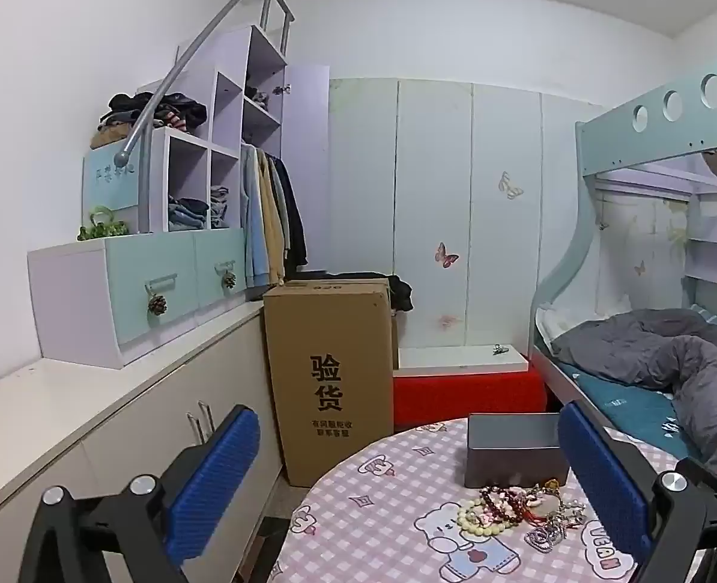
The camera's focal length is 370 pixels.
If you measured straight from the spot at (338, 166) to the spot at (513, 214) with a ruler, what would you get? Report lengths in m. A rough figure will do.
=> roughly 0.9 metres
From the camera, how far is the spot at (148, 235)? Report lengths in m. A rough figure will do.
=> roughly 0.8 metres
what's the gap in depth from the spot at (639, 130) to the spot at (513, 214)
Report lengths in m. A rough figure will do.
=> roughly 0.7 metres
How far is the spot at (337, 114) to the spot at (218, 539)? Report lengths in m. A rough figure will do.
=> roughly 1.9 metres
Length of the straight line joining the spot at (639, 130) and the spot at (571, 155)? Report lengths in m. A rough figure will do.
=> roughly 0.6 metres
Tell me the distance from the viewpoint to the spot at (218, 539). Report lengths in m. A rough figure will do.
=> roughly 0.8 metres
